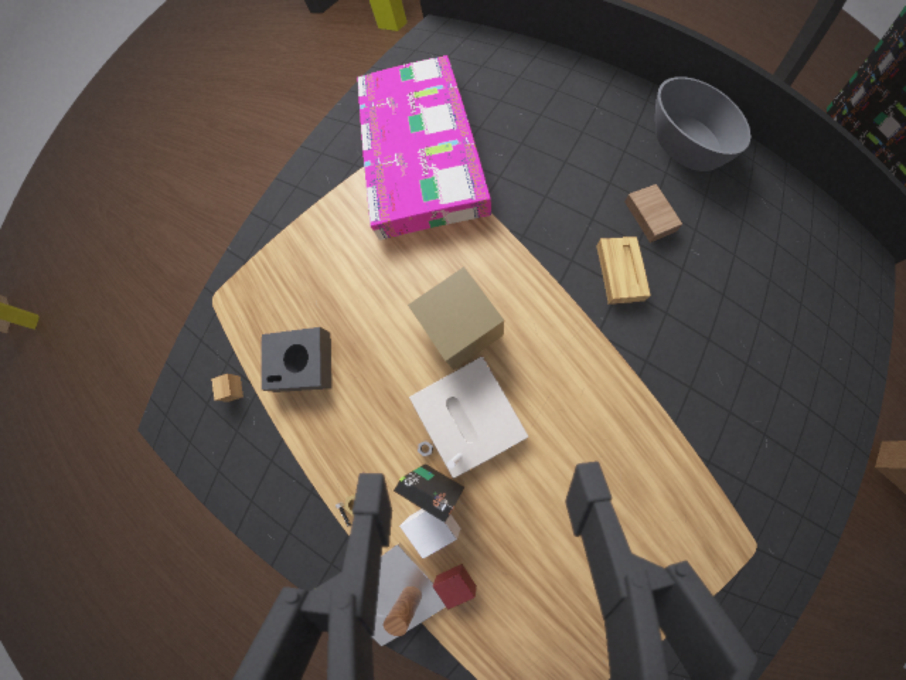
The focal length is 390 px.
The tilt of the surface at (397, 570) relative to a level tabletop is 0 deg.
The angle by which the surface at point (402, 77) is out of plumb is 90 deg.
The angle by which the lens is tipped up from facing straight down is 13 deg.
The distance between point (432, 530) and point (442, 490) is 2 inches.
